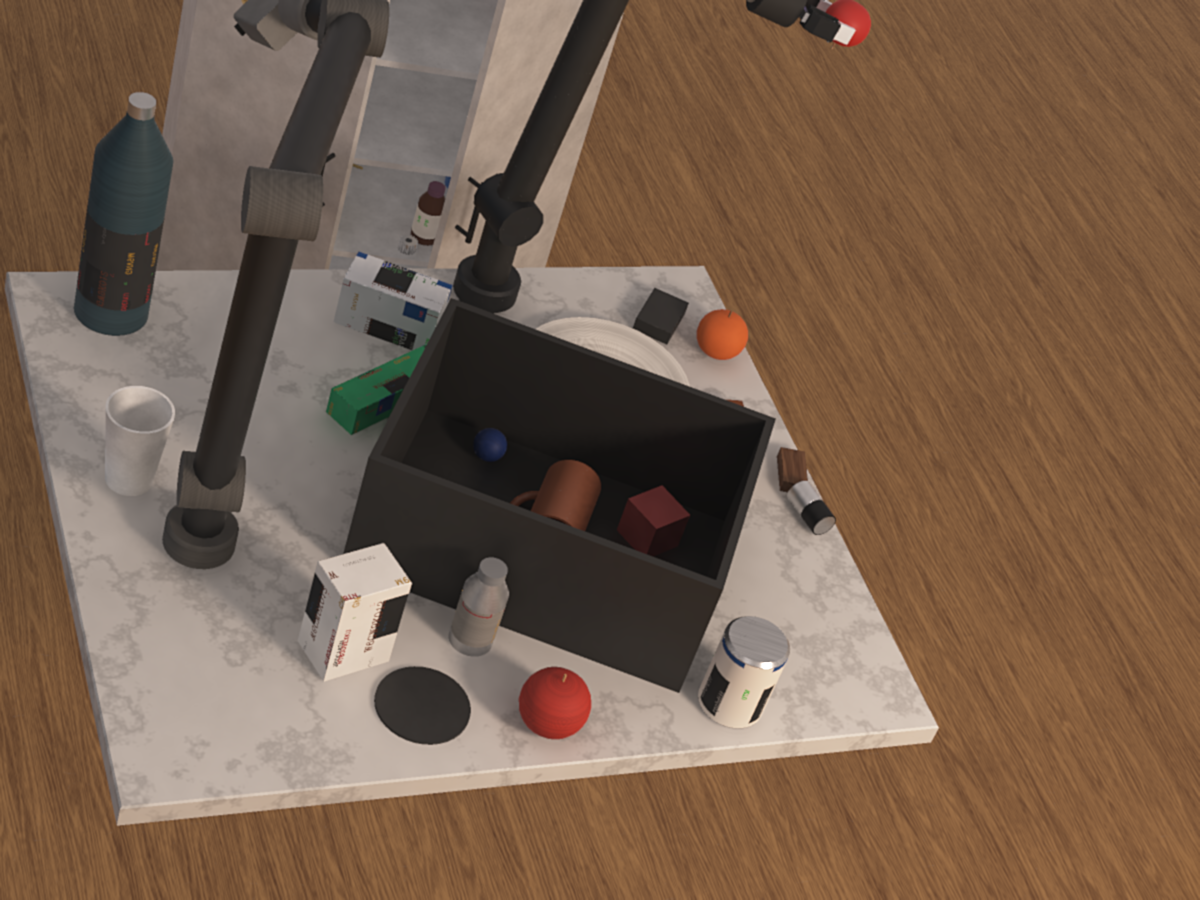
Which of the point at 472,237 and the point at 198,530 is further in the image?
the point at 472,237

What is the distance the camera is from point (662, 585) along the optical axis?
2455 mm

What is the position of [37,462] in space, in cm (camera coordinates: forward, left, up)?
(375.3, 91.3, -2.0)

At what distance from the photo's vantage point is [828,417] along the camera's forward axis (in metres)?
4.351

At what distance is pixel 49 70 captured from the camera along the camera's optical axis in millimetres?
4510

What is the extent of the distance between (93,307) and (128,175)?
203mm

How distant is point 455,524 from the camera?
2474mm

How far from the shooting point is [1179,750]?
394.6cm

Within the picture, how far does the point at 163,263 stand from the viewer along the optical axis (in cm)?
394.4

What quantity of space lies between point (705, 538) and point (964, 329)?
2051mm

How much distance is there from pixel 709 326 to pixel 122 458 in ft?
2.661

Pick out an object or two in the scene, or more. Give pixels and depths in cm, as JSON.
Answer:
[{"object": "can", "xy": [743, 672], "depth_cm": 246.8}, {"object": "box", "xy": [353, 611], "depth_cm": 236.9}]

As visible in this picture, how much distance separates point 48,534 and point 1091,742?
1.757 m

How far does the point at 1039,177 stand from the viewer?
5146 mm

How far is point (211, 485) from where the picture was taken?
7.959 feet

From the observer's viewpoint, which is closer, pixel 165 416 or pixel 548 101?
pixel 165 416

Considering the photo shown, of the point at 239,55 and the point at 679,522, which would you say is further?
the point at 239,55

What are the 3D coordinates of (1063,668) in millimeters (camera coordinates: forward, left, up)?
(4019, -805, -380)
